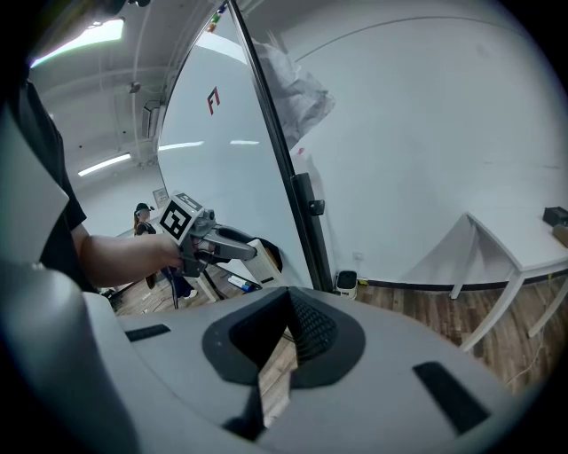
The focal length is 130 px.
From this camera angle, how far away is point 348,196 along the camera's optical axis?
38.95 inches

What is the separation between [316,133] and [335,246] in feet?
3.277

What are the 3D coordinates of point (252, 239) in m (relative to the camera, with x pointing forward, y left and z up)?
(0.291, 0.075, -0.035)

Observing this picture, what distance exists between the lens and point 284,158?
0.664 feet

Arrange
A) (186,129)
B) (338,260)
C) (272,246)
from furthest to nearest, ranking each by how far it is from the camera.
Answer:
(338,260) → (186,129) → (272,246)

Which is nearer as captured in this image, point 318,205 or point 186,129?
point 318,205

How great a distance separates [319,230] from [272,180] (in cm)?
12.2

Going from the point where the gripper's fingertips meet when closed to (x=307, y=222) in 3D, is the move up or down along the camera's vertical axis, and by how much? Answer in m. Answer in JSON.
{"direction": "up", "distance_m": 0.056}

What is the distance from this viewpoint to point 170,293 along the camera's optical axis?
1.888 m

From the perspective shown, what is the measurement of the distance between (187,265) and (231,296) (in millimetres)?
1730

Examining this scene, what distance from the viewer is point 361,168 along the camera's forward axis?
2.800 ft

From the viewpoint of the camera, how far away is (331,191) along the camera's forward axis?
1.044m

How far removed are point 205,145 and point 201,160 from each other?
0.194 ft

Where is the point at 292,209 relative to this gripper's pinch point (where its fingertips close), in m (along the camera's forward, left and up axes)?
(0.127, -0.018, 0.078)

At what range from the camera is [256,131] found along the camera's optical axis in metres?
0.209

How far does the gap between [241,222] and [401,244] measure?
1.196 metres

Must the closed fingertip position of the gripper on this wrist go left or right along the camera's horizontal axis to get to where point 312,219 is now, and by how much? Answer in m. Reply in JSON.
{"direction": "right", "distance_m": 0.050}

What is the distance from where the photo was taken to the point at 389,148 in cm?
69.6

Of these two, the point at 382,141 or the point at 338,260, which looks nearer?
the point at 382,141

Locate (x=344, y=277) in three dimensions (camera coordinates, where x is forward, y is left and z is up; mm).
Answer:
(1183, -566, -522)

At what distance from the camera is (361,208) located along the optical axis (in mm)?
970

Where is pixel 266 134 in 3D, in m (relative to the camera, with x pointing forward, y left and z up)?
(0.201, 0.033, 0.153)

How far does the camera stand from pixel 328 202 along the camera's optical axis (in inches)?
43.14

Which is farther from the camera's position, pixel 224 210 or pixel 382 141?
pixel 382 141

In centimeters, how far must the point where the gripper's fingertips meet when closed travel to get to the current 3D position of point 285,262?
20.9

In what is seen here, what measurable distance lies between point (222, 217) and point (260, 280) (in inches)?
9.60

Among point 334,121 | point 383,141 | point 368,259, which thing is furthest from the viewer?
point 368,259
